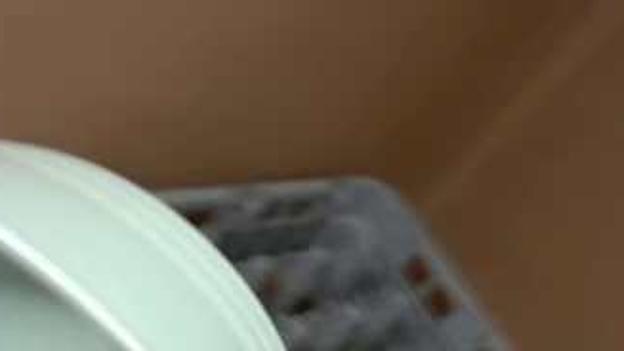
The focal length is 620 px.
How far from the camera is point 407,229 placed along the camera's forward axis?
51.6cm

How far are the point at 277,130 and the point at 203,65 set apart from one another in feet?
0.313

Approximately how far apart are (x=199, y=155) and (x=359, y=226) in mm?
179

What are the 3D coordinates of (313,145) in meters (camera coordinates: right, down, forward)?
(0.001, -0.021, 0.468)

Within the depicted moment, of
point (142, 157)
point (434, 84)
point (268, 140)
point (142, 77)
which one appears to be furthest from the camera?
point (434, 84)

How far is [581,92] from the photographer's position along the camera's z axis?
526 millimetres

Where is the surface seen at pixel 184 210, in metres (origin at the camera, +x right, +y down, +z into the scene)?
(-0.087, 0.025, 0.420)

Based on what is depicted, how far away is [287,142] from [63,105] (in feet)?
0.569

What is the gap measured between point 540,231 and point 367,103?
8.13 inches

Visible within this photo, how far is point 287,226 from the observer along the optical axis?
49.6 centimetres

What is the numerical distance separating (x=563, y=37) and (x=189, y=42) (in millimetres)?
338

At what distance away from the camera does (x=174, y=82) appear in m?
0.342

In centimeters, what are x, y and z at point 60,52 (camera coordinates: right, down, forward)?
(-11.5, -5.6, 28.7)

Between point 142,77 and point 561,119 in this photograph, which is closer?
point 142,77

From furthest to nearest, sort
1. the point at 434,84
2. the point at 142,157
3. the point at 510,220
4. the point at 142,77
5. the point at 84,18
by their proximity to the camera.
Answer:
the point at 510,220 → the point at 434,84 → the point at 142,157 → the point at 142,77 → the point at 84,18

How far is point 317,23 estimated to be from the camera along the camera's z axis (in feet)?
1.211

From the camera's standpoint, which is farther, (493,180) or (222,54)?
(493,180)

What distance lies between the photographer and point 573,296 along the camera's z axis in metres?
0.516

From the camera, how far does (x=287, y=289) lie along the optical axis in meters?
0.473

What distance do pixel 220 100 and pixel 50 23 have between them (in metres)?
0.118

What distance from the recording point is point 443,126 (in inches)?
21.89

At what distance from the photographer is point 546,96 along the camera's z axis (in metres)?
0.545

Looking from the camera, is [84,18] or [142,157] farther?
[142,157]
